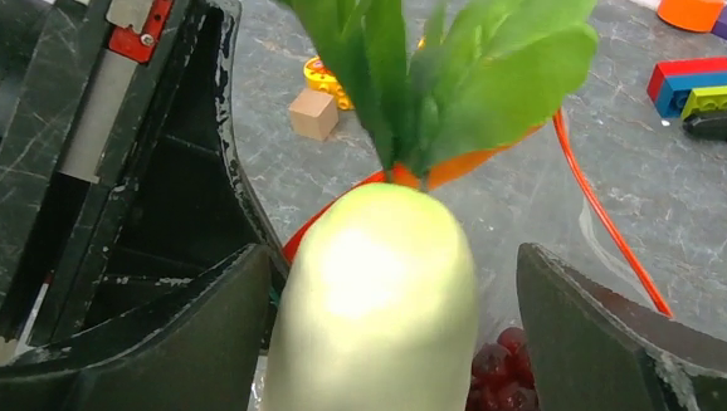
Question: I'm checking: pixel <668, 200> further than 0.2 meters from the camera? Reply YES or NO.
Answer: YES

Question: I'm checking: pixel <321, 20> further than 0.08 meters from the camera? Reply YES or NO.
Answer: YES

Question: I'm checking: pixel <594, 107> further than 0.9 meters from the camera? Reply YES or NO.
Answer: NO

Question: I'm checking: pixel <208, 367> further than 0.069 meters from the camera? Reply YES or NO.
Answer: YES

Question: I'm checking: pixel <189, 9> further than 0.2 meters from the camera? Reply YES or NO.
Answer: NO

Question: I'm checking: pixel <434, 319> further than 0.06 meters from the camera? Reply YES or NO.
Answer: YES

